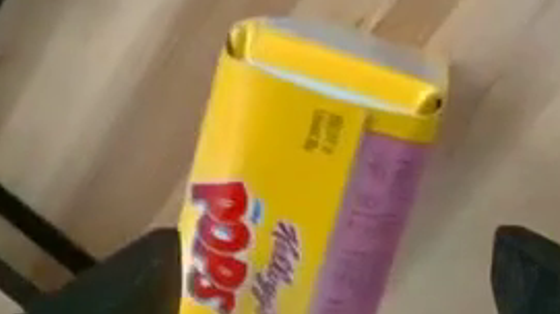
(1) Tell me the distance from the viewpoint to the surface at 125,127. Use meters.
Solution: 0.260 metres
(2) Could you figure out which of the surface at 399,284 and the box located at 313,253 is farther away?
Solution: the surface at 399,284
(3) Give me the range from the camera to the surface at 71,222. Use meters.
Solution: 0.275 metres
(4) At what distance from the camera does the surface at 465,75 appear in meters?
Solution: 0.226 metres
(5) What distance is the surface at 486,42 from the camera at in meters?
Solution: 0.222 metres
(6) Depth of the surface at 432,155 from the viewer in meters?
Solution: 0.235 metres
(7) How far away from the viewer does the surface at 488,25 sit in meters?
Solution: 0.221 metres
